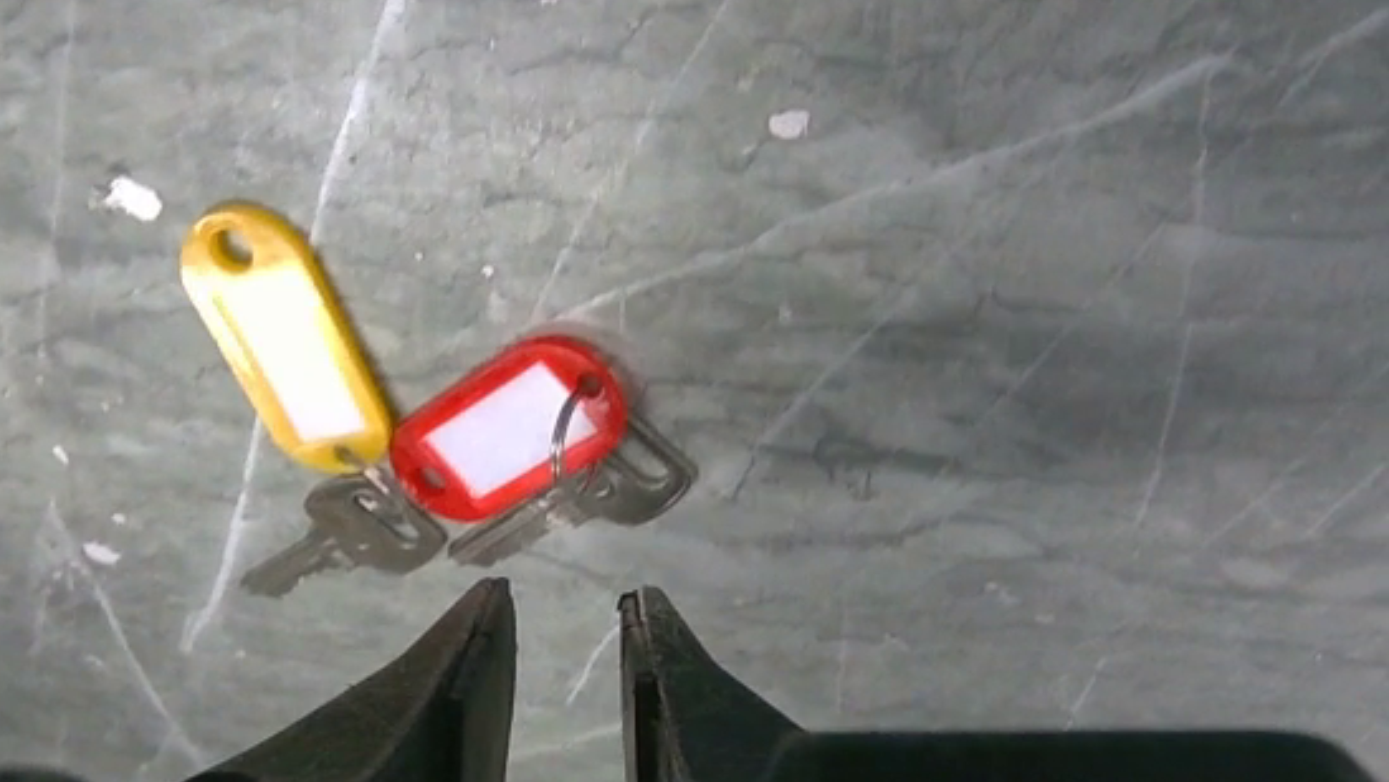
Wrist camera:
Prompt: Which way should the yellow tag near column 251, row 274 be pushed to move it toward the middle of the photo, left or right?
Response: Right

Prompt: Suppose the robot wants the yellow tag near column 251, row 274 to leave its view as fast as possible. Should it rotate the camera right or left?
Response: Right

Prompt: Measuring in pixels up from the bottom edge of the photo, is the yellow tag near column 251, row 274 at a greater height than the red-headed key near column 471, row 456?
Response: Yes

